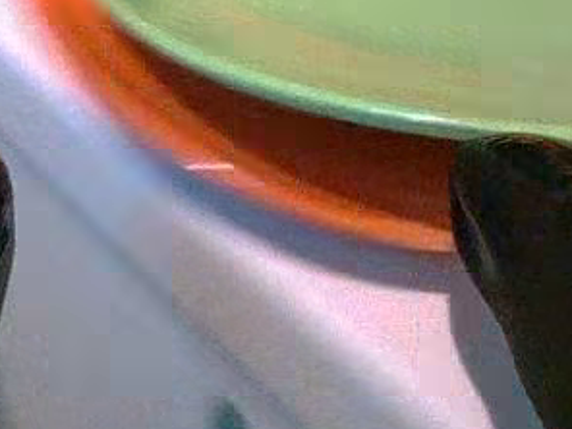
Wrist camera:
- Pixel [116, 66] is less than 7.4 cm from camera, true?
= no
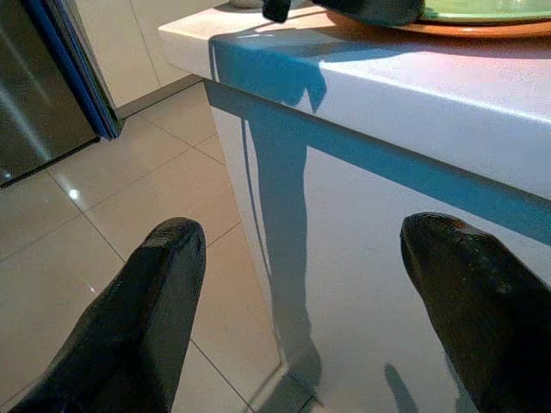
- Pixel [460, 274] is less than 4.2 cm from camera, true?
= no
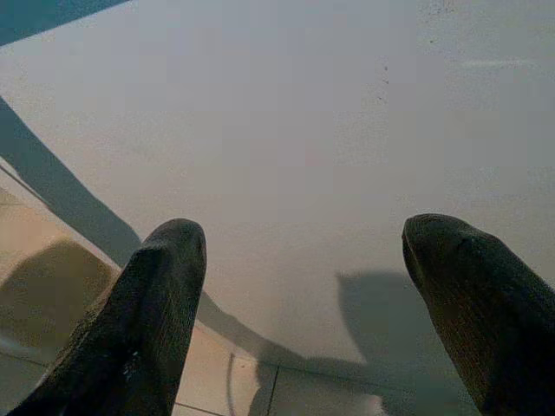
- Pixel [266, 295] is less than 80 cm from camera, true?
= yes
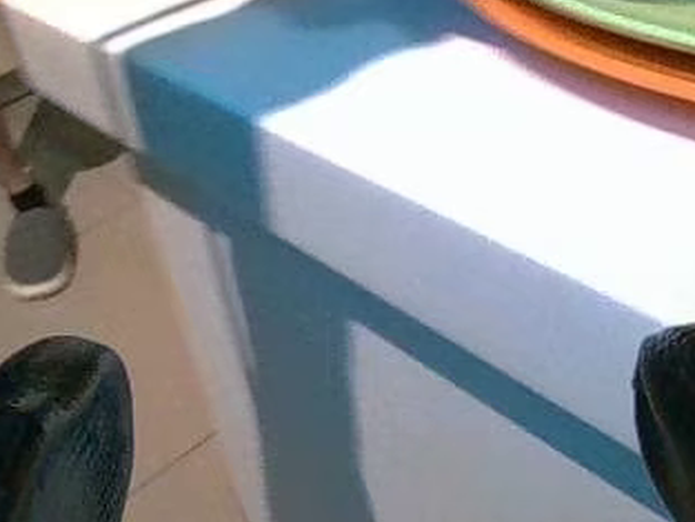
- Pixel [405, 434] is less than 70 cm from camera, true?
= yes
